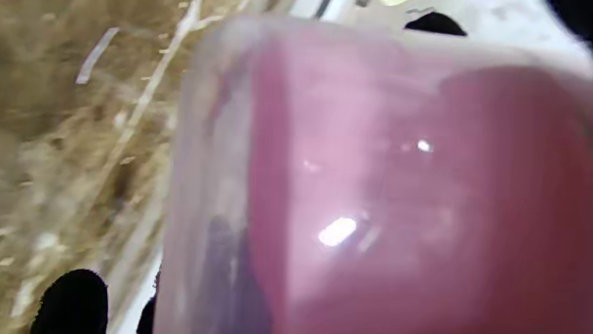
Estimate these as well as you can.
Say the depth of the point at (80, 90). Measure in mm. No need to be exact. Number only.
198
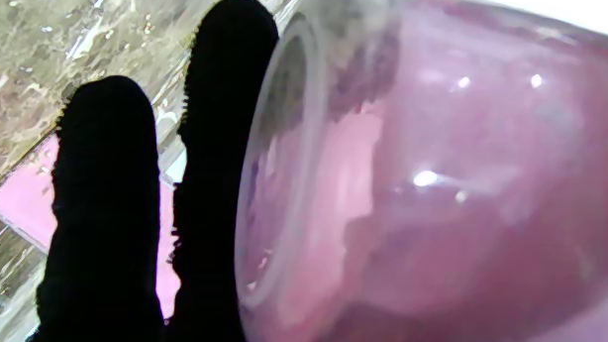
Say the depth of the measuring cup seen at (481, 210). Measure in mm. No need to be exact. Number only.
69
